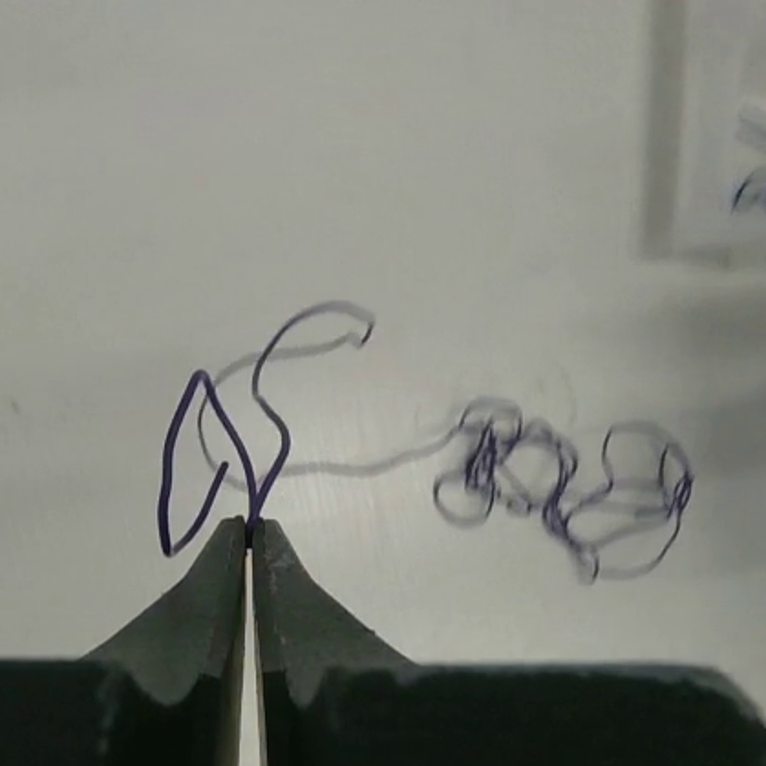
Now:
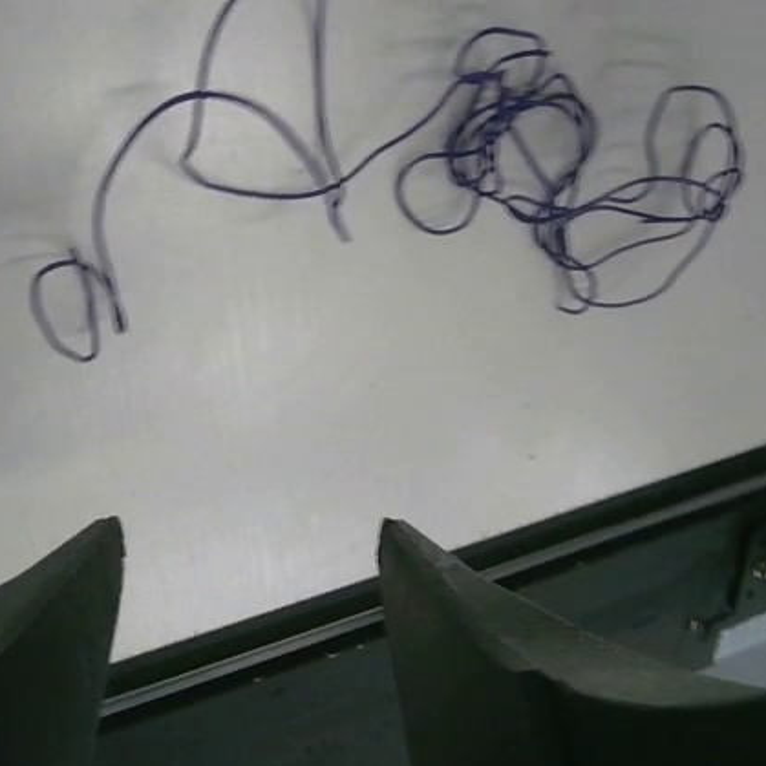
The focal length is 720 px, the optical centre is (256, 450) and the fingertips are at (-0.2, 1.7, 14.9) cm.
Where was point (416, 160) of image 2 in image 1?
[442, 482]
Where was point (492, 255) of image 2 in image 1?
[511, 540]
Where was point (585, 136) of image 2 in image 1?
[566, 463]
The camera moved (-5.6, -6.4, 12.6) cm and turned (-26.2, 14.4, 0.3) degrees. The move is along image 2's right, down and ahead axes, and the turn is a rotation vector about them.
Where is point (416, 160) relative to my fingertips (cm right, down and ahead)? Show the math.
Same point in image 1: (442, 482)
Lens distortion: small
Corrected for the turn = (442, 482) rotated by (26.2, -14.4, -0.3) degrees = (261, 137)
Disparity in x = 261 - 416 = -155 px
Pixels from centre = 261 - 256 = 5 px
Depth = (focal length * move right - pixels from centre * move ahead) / disparity = (720 * (-5.6) - 5 * 12.6) / (-155) = (-4032 - 63) / (-155) = -4095 / (-155) = 26.4 cm
Right of the camera = (x - centre x) * depth / focal length = (416 - 256) * 26.4 / 720 = 5.9 cm
Down from the camera = (y - centre y) * depth / focal length = (160 - 450) * 26.4 / 720 = -10.6 cm
From the fingertips = (right, down, depth) - fingertips = (5.9, -10.6, 26.4) - (-0.2, 1.7, 14.9) = (6.1, -12.3, 11.5) cm
Would closing now pinch that exact spot? no
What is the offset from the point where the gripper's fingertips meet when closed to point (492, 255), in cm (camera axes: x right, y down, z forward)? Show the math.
Same point in image 1: (511, 540)
Lens distortion: small
Corrected for the turn = (511, 540) rotated by (26.2, -14.4, -0.3) degrees = (324, 203)
Disparity in x = 324 - 492 = -168 px
Pixels from centre = 324 - 256 = 68 px
Depth = (focal length * move right - pixels from centre * move ahead) / disparity = (720 * (-5.6) - 68 * 12.6) / (-168) = (-4032 - 856.8) / (-168) = -4888.8 / (-168) = 29.1 cm
Right of the camera = (x - centre x) * depth / focal length = (492 - 256) * 29.1 / 720 = 9.5 cm
Down from the camera = (y - centre y) * depth / focal length = (255 - 450) * 29.1 / 720 = -7.9 cm
From the fingertips = (right, down, depth) - fingertips = (9.5, -7.9, 29.1) - (-0.2, 1.7, 14.9) = (9.7, -9.6, 14.2) cm
Would closing now pinch that exact spot? no
